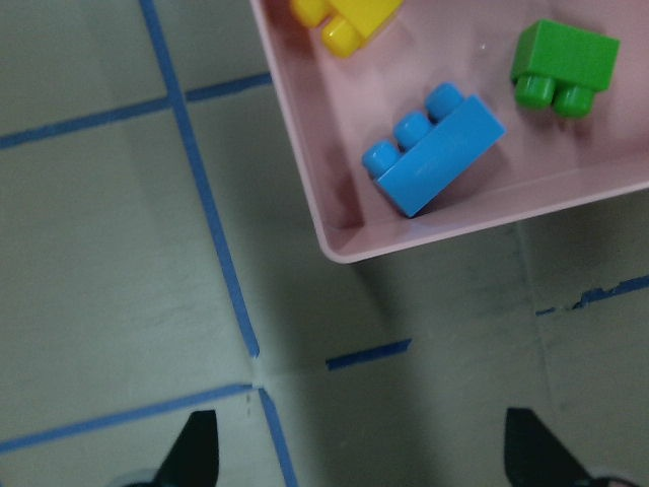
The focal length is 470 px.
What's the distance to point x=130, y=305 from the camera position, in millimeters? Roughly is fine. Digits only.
377
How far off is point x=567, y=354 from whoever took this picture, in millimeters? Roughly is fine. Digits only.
402
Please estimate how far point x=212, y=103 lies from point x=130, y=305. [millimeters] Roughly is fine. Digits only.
173
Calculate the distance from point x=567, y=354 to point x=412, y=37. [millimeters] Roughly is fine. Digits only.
293
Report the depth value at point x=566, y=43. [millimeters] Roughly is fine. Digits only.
335
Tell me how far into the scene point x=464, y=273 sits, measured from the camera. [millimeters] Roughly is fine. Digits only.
389
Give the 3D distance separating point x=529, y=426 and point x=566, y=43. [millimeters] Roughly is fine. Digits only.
305
